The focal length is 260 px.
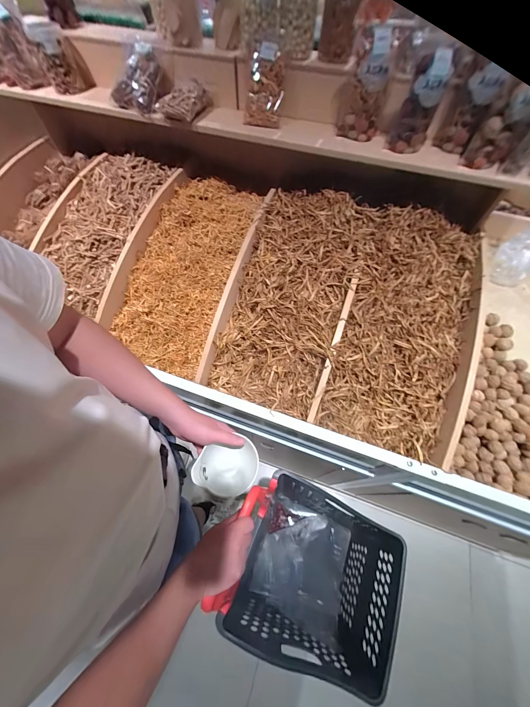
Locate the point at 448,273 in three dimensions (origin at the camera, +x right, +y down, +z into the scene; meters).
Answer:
(0.450, -0.195, 0.627)

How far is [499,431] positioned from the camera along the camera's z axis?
606 mm

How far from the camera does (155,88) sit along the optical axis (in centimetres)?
62.0

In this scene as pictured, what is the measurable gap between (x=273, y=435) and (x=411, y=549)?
128.5cm

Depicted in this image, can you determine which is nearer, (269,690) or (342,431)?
(342,431)

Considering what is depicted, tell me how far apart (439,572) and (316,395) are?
4.770ft

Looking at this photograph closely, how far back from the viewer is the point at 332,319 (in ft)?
2.099

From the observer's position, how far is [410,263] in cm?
62.4

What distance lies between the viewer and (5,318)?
22.1 centimetres

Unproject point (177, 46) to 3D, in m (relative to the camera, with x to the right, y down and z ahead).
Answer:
(-0.209, -0.736, 0.612)

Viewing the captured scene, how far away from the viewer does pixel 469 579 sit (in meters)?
1.243

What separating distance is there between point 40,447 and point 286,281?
54.1cm

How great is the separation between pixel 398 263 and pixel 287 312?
30.1 cm

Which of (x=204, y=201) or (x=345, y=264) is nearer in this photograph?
(x=345, y=264)

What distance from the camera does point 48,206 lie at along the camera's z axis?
884 millimetres

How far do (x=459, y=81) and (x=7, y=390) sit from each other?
91.6 cm

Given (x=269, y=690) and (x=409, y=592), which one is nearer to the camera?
(x=269, y=690)

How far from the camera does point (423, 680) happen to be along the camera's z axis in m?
1.055

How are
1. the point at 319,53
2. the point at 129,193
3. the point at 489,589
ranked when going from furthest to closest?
the point at 489,589 → the point at 129,193 → the point at 319,53

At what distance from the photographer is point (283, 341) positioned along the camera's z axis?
0.636 meters

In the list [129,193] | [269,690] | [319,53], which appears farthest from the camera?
[269,690]

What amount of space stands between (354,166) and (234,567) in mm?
898

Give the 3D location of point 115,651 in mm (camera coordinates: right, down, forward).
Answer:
(-179, 356, 306)
